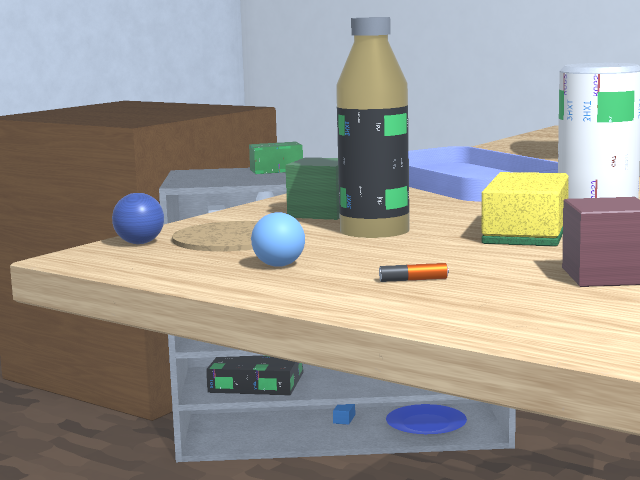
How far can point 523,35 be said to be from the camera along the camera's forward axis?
11.592 feet

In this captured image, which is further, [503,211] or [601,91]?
[601,91]

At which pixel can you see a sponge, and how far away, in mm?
(524, 209), 807 mm

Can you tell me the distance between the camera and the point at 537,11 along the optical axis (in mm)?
3483

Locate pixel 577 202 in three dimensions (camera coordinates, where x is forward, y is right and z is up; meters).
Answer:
(0.716, 0.167, 0.024)

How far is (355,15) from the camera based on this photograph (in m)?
3.998

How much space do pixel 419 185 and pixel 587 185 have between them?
0.203 m

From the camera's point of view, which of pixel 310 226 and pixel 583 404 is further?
pixel 310 226

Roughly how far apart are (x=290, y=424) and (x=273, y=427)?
4.7 centimetres

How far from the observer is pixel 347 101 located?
2.754 feet

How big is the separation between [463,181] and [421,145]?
2925mm

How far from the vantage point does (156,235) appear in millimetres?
851

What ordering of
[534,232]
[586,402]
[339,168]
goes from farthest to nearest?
[339,168] > [534,232] > [586,402]

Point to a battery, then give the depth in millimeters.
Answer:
[413, 272], 717 millimeters

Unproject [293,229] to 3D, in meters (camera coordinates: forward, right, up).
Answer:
(0.756, -0.018, 0.007)

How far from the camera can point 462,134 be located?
3766mm

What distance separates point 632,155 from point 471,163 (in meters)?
0.307

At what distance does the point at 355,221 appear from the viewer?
0.856 metres

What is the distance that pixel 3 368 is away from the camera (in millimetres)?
3330
